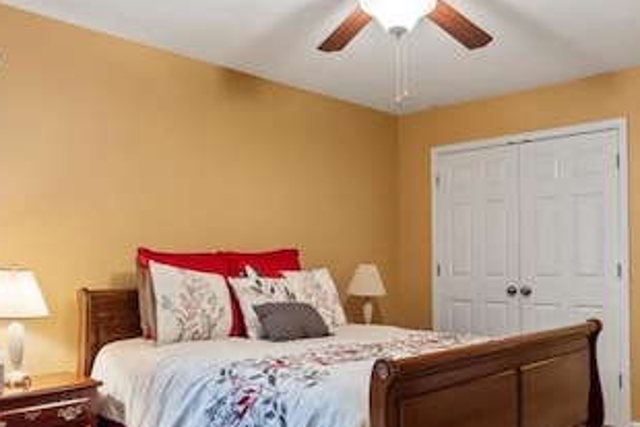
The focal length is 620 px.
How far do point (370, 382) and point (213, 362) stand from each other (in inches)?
42.2

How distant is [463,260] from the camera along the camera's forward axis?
503cm

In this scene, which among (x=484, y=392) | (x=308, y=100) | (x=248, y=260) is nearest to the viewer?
(x=484, y=392)

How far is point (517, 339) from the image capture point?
254 cm

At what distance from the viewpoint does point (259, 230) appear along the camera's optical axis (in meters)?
4.53

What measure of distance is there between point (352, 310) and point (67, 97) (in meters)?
2.59

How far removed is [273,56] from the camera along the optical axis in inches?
163

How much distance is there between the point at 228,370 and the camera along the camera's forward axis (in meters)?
2.67

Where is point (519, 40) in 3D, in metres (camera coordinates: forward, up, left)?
(3.66, 1.03, -1.20)

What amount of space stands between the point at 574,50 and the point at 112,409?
132 inches

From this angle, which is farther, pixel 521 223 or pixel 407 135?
pixel 407 135

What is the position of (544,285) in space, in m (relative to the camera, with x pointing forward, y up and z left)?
(4.49, -0.55, -1.70)

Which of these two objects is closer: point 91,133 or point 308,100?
point 91,133

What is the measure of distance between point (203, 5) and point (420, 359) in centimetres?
223

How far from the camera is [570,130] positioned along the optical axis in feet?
14.3

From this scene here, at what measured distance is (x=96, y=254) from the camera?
373cm

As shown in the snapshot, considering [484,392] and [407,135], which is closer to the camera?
[484,392]

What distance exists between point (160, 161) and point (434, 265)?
2.42 meters

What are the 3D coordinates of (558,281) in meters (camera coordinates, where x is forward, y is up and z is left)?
(4.40, -0.51, -1.78)

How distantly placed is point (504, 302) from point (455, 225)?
2.55 feet

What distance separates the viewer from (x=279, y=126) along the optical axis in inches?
185

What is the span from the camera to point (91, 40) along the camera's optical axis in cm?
380

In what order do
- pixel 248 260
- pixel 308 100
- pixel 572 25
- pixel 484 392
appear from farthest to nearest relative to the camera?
1. pixel 308 100
2. pixel 248 260
3. pixel 572 25
4. pixel 484 392
